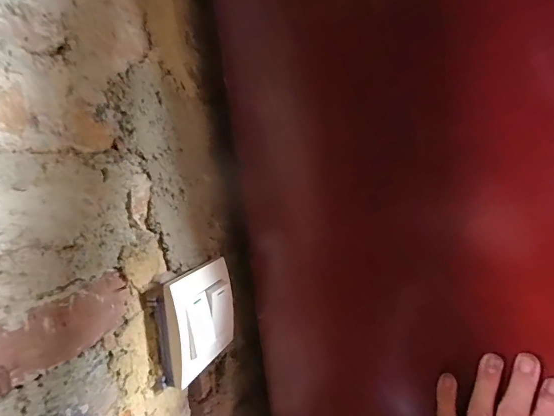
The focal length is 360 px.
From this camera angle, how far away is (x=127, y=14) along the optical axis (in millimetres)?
299

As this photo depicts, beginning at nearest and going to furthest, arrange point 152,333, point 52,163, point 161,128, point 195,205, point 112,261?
point 52,163 → point 112,261 → point 152,333 → point 161,128 → point 195,205

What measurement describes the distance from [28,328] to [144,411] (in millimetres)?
125

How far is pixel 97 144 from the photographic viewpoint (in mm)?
255

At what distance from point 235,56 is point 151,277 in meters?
0.520

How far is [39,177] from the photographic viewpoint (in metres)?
0.212

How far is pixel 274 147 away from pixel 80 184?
50.3 centimetres

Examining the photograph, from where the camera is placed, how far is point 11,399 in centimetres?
18.7

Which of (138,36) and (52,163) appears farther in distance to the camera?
(138,36)

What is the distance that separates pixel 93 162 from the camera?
249 mm

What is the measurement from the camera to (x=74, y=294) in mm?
224

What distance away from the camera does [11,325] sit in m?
0.188

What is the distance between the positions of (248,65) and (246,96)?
0.187 feet

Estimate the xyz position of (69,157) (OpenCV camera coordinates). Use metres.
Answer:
(-0.135, -0.033, 0.230)

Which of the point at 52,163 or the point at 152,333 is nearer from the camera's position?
the point at 52,163

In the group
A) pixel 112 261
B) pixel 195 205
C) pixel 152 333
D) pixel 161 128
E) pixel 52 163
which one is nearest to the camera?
pixel 52 163

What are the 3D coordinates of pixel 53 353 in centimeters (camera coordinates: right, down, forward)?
(-13.2, 8.5, 20.9)

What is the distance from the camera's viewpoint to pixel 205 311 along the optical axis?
305mm

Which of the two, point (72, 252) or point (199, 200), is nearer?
point (72, 252)

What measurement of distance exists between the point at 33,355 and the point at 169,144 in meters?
0.193

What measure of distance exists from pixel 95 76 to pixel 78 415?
229 millimetres

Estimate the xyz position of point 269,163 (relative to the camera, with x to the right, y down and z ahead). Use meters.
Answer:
(-0.018, -0.088, 0.708)

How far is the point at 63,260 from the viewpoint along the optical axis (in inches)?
8.68
